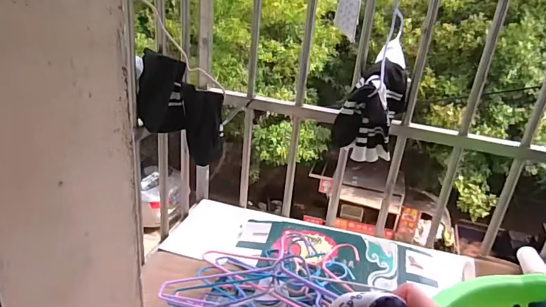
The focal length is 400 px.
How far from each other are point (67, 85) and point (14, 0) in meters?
0.079

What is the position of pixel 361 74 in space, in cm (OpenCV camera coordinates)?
(18.4, -16.5, 83.6)

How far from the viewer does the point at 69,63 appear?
0.342m

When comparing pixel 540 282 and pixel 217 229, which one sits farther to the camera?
pixel 217 229

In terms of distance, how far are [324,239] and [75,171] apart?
0.613m

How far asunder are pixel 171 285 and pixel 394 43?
2.241 feet

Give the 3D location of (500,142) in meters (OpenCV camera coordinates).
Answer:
(0.470, -0.023, 0.830)

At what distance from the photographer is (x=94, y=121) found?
386 millimetres

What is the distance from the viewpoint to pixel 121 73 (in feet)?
1.344

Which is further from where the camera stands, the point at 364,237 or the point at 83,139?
the point at 364,237

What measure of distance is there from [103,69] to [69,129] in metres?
0.068

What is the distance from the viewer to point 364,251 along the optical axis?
0.861 metres

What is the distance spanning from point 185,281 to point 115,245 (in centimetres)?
33.0

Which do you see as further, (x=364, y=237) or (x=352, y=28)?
(x=364, y=237)

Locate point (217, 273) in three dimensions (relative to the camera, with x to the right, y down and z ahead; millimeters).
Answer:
(-111, 240, 799)

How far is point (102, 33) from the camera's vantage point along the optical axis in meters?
0.372

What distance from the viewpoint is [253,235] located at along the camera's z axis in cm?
90.6

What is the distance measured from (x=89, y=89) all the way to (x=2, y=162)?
10.5 centimetres

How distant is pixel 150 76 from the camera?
688mm

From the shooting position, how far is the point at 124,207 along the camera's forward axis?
1.526 feet

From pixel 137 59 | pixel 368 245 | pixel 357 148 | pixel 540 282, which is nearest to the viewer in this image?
pixel 540 282

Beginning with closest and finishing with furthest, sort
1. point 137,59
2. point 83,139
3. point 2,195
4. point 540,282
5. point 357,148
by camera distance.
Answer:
point 2,195
point 83,139
point 540,282
point 137,59
point 357,148

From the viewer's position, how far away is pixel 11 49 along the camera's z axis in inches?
11.30
